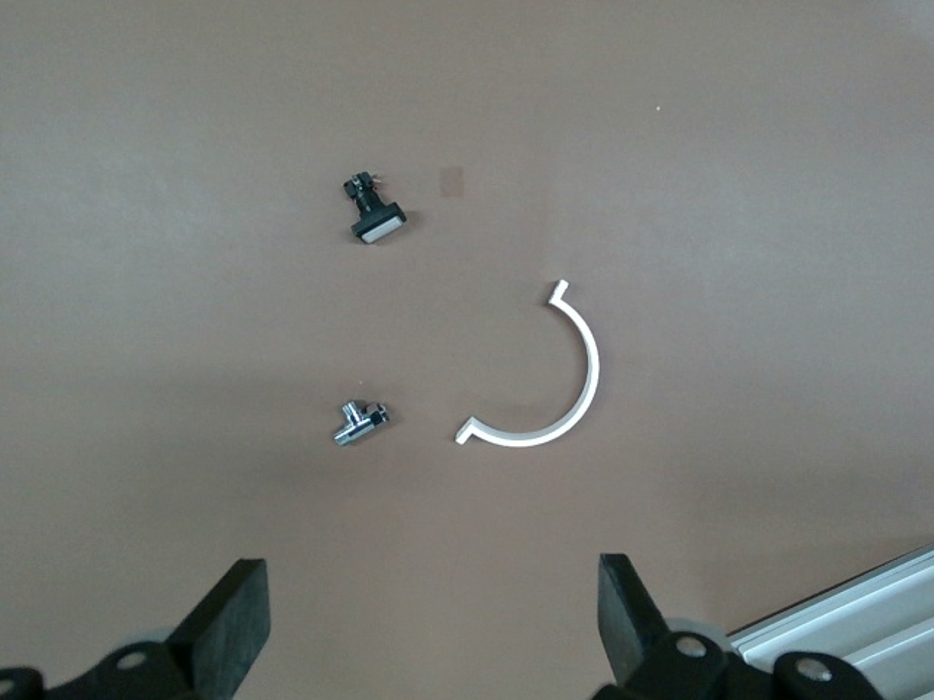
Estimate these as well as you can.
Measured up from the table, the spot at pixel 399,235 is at 0.0 centimeters.
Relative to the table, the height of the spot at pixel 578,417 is 1.7 centimeters.
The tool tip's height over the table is 42.2 centimeters.
